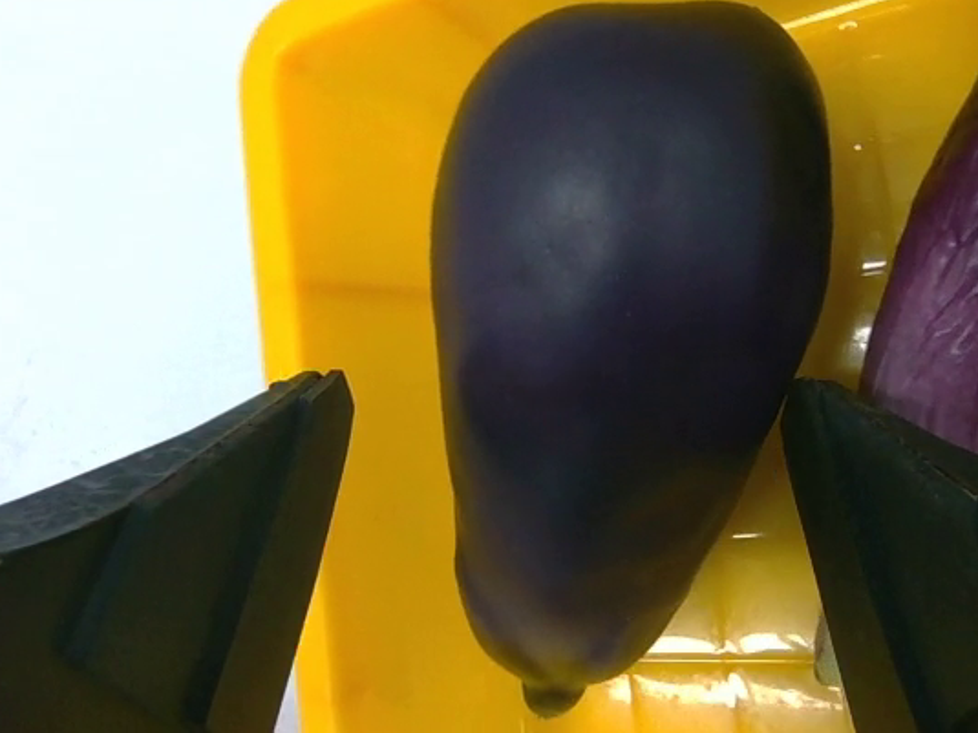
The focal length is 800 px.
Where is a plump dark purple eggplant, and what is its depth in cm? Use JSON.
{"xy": [633, 225], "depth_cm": 11.4}
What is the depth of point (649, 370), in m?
0.119
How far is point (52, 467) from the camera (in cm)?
29.5
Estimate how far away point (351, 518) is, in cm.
16.6
